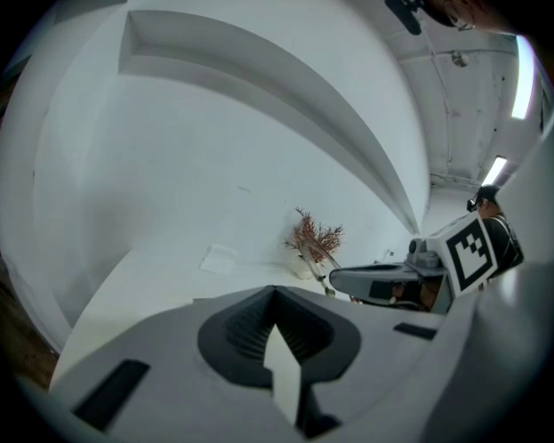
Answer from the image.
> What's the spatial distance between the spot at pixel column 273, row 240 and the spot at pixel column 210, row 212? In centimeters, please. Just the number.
27.3
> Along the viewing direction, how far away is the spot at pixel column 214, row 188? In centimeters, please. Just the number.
40.1
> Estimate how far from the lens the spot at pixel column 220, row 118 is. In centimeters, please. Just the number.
34.6
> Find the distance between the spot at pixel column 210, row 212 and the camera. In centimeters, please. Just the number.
41.3
